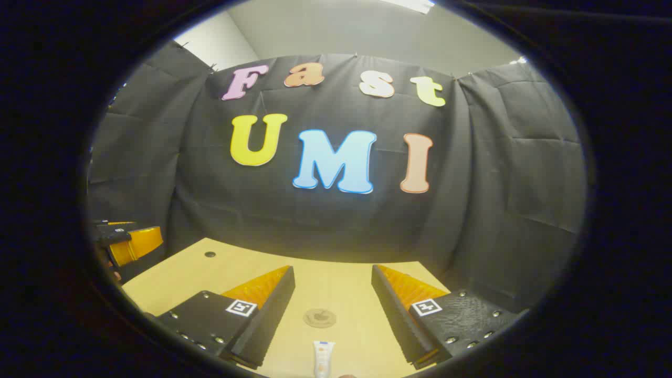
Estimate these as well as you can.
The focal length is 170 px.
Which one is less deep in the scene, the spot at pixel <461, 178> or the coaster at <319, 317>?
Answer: The coaster at <319, 317> is nearer.
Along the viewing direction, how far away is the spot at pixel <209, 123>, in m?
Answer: It's roughly 0.683 meters from the lens.
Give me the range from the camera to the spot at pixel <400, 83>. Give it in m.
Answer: I'd say 0.719 meters.
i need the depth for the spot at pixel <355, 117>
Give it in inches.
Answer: The camera is 28.9 inches from the spot at pixel <355, 117>.
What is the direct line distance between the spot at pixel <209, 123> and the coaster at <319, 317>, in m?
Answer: Best guess: 1.141 meters.
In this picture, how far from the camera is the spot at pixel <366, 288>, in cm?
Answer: Approximately 50.2 centimeters.
